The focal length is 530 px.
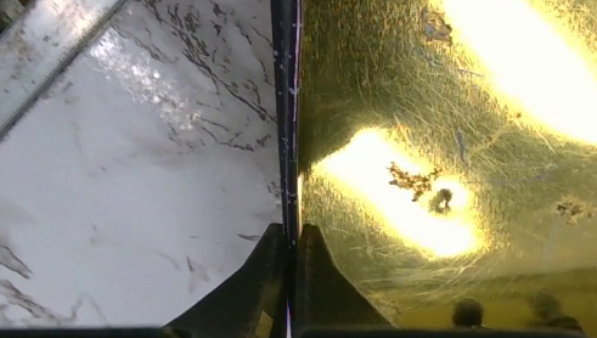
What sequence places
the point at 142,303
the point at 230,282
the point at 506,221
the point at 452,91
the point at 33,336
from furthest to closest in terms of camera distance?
the point at 142,303 > the point at 506,221 > the point at 452,91 > the point at 230,282 > the point at 33,336

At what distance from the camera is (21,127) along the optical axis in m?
0.189

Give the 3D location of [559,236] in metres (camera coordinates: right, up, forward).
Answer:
(0.096, -0.025, 0.188)

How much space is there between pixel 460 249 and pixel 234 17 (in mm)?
114

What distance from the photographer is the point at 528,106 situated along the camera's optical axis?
0.166 metres

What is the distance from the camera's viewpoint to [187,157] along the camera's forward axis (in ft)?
0.642

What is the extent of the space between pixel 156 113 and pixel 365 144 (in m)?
0.075

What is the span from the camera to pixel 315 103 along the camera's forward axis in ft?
0.534

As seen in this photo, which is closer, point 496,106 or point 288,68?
point 288,68

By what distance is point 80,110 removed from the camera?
18.7 centimetres

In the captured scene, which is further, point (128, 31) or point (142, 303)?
point (142, 303)

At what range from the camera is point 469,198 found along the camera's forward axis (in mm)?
181

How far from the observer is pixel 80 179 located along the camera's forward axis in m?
0.199

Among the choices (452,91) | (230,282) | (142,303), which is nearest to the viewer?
(230,282)

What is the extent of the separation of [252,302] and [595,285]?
0.164 meters

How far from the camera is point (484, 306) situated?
0.657 feet

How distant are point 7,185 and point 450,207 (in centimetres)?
16.2

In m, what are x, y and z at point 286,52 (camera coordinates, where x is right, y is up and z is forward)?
(-0.002, 0.024, 0.111)

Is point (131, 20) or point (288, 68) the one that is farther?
point (131, 20)

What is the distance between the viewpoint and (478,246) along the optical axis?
190 mm

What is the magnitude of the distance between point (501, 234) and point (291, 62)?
0.116 metres

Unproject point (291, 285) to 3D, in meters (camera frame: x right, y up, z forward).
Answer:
(-0.001, -0.024, 0.110)

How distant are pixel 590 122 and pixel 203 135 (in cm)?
13.2
